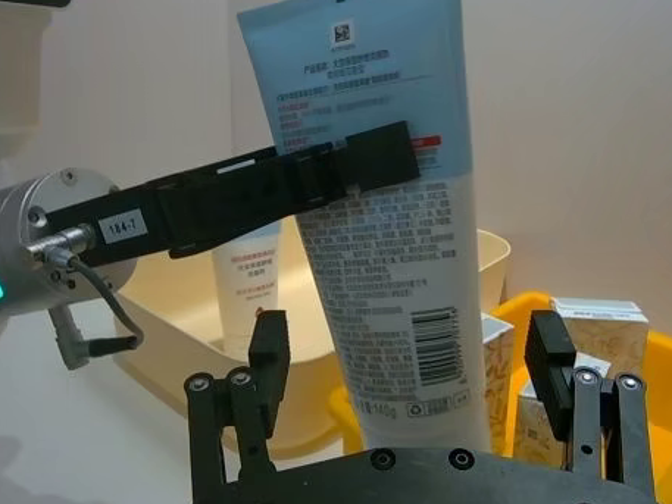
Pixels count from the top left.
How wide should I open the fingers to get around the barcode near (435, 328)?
Looks like 1.4 cm.

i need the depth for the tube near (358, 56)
It's about 17.2 cm away.

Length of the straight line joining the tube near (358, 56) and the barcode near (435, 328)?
roughly 8.9 cm

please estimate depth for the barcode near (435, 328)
About 18.7 cm.

